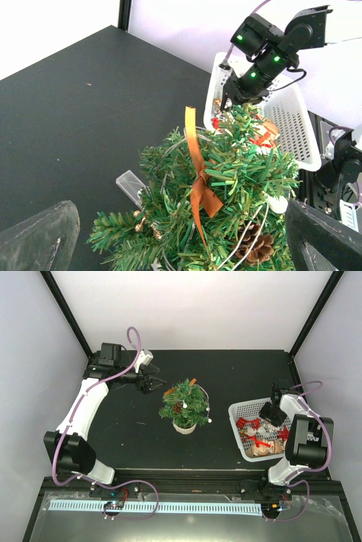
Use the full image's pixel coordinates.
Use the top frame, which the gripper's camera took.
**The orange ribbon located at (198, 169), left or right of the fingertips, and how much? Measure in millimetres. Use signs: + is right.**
13

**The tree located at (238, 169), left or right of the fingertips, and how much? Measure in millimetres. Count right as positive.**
38

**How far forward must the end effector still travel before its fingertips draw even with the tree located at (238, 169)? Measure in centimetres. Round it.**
6

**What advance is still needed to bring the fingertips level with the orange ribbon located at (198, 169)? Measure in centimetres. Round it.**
10

